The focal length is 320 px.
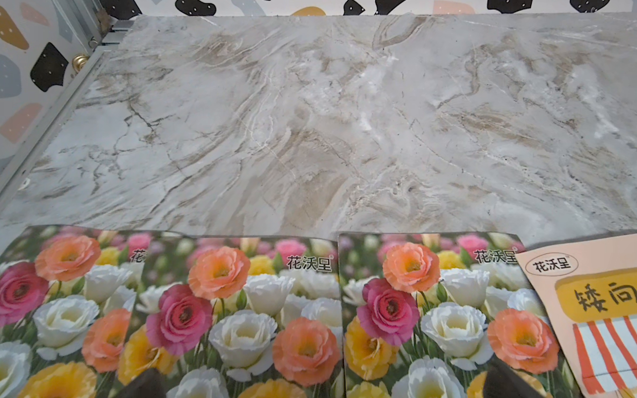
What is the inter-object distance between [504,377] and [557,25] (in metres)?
0.426

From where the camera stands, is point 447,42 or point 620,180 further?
point 447,42

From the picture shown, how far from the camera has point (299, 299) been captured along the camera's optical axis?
17.8 cm

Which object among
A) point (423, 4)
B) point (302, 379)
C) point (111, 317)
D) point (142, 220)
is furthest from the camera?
point (423, 4)

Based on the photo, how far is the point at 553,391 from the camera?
14.9cm

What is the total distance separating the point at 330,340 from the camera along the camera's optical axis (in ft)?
0.541

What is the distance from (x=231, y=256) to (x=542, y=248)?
0.193 metres

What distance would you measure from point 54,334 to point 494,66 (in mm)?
398

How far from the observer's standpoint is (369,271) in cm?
18.8

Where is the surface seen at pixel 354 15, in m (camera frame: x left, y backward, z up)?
(-0.046, -0.404, 0.217)

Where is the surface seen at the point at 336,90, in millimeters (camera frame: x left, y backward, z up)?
(-18, -299, 94)

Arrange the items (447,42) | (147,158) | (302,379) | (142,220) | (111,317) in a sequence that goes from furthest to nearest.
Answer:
1. (447,42)
2. (147,158)
3. (142,220)
4. (111,317)
5. (302,379)

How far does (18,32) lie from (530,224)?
0.507 m

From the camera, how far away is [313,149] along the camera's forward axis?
0.253m

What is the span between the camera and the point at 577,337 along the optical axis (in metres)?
0.163

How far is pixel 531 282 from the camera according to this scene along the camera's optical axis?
0.180m

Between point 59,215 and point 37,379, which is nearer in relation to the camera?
point 37,379

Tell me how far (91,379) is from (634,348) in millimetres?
274

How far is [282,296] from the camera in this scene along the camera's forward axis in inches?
7.09

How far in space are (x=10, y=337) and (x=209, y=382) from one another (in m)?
0.112

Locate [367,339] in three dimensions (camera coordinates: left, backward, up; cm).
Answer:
(-2.6, -16.6, -6.9)

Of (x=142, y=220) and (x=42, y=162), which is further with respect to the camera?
(x=42, y=162)

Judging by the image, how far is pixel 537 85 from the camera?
0.969 feet
